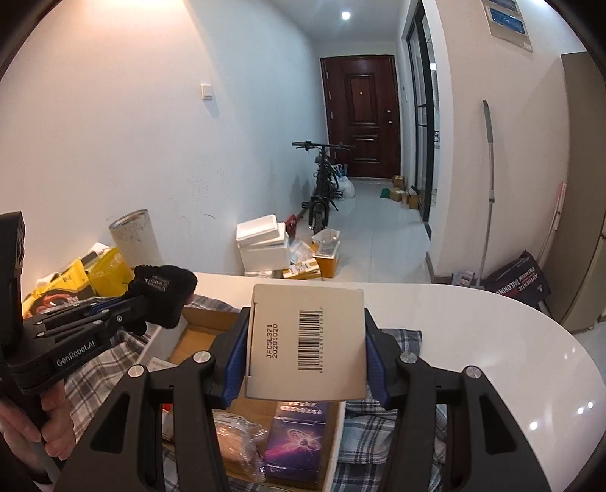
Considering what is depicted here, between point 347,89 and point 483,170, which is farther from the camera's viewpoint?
point 347,89

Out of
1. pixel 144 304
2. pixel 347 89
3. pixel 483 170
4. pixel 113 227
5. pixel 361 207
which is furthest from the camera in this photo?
pixel 347 89

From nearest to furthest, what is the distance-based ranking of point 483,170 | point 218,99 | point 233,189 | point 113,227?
point 113,227, point 483,170, point 218,99, point 233,189

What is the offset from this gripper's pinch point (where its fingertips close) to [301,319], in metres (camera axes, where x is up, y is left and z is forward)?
(0.008, 0.001, -0.034)

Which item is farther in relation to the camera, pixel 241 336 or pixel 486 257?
pixel 486 257

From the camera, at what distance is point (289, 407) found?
0.186 m

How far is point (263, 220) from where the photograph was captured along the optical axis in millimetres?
1387

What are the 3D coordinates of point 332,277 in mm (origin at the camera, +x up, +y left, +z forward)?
(-169, -209, 1601)

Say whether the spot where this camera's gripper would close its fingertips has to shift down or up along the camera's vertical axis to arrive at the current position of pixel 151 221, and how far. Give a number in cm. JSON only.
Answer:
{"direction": "up", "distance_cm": 16.4}

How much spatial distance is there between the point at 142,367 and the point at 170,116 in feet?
3.611

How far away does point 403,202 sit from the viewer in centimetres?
267.9

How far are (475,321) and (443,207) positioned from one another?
118.3 cm

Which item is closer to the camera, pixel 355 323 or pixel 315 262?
pixel 355 323

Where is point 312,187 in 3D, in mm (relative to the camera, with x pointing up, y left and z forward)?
(851, -130, 2937)

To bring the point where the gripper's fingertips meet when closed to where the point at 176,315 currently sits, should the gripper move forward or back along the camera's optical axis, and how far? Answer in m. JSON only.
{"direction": "forward", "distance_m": 0.053}

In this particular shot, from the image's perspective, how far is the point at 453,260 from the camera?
1252 millimetres

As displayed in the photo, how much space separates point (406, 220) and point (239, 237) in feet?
5.847

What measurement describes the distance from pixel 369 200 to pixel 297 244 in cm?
156.5

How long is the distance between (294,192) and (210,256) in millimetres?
1397

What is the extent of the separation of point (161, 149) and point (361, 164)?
3434 mm

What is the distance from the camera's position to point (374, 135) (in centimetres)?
333.2

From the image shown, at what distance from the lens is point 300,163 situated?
8.062 feet

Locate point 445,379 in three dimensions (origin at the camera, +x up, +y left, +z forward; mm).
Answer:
(-45, -51, 62)

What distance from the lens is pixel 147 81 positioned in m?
0.594

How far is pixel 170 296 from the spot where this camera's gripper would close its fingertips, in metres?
0.126

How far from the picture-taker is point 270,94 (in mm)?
1603

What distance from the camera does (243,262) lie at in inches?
55.54
